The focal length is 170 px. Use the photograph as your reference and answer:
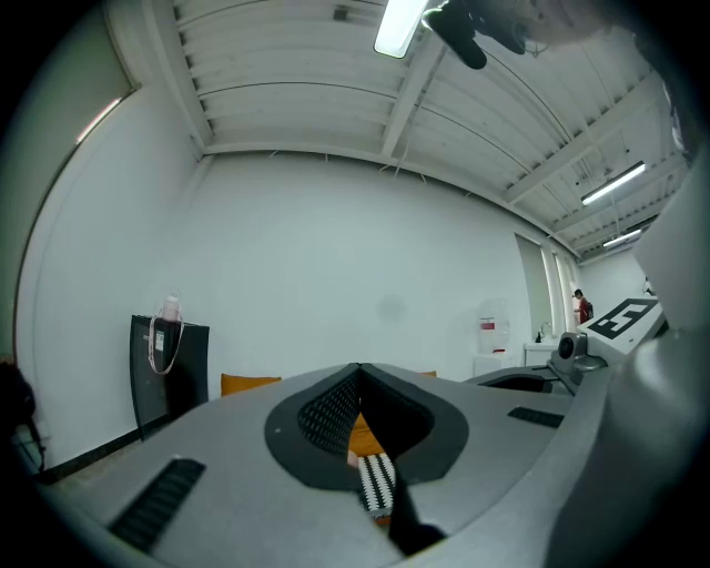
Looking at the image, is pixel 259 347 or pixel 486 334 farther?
pixel 486 334

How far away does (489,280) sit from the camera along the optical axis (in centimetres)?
151.0

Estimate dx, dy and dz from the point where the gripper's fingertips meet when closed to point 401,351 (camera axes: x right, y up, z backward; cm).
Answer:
(32.2, -43.9, -104.1)

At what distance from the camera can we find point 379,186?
1.48 meters

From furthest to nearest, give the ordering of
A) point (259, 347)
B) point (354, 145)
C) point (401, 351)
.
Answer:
point (354, 145) → point (401, 351) → point (259, 347)

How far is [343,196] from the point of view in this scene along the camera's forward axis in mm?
1364

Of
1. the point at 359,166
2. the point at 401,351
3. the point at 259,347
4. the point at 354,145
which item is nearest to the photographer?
the point at 259,347

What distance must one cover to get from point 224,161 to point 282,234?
1175mm

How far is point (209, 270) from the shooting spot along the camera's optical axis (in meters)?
0.99

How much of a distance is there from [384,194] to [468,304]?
1.30 metres

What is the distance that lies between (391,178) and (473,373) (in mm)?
2053

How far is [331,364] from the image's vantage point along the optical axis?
1.04 m

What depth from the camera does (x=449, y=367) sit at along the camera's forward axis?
1.19m

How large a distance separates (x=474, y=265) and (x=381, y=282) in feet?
3.50

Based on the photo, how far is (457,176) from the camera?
5.087ft

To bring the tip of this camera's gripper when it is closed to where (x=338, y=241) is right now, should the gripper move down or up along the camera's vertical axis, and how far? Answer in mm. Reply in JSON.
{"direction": "up", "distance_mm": 380}

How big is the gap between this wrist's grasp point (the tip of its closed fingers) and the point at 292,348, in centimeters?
106.3

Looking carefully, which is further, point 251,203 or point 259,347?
point 251,203

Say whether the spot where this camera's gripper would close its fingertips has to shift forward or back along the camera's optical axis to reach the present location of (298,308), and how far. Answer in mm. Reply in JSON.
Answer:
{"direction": "forward", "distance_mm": 972}

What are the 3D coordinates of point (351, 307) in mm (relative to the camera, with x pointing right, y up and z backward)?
(-33, -168, -1155)

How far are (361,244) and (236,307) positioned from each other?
1.01m

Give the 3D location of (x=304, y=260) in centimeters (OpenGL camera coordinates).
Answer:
(-36.8, 17.1, -116.6)

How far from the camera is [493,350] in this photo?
1103 mm

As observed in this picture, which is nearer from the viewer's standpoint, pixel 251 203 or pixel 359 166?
pixel 251 203

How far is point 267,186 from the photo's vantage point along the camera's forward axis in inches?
48.89

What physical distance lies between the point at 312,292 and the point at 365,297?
1.236ft

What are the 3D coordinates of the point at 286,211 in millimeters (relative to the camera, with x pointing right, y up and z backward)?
(-552, 582, -1225)
